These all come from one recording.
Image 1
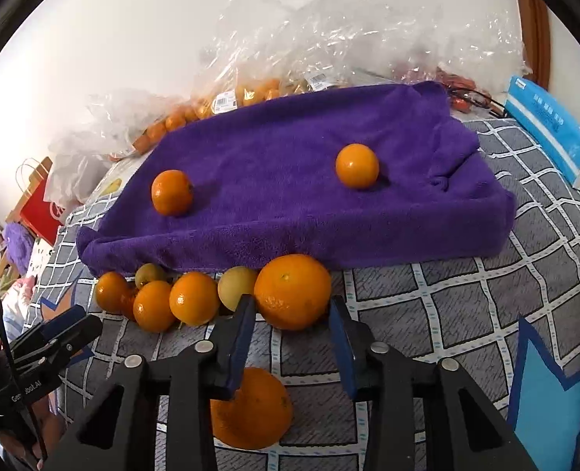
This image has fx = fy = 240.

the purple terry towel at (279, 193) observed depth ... 19 cm
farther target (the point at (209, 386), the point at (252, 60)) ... the point at (252, 60)
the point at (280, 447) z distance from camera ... 8 cm
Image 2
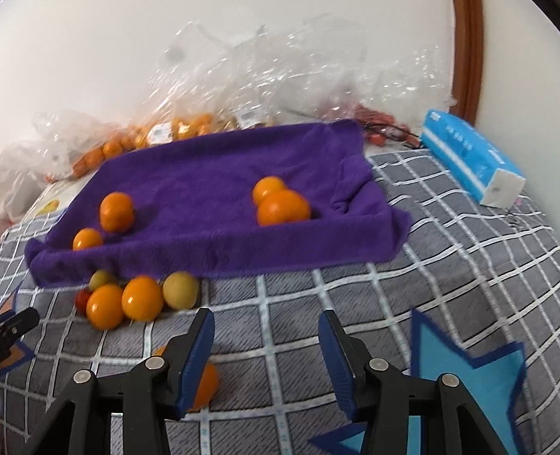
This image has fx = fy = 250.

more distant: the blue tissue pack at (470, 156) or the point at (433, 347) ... the blue tissue pack at (470, 156)
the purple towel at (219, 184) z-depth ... 28 cm
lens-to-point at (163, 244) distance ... 17 cm
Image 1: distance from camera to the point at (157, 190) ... 18 cm
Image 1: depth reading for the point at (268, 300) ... 11 cm
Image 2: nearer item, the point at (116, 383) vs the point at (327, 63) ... the point at (116, 383)
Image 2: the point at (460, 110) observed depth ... 45 cm
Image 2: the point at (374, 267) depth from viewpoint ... 18 cm
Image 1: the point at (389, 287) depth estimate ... 13 cm
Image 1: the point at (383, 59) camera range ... 24 cm
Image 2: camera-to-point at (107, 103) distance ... 41 cm
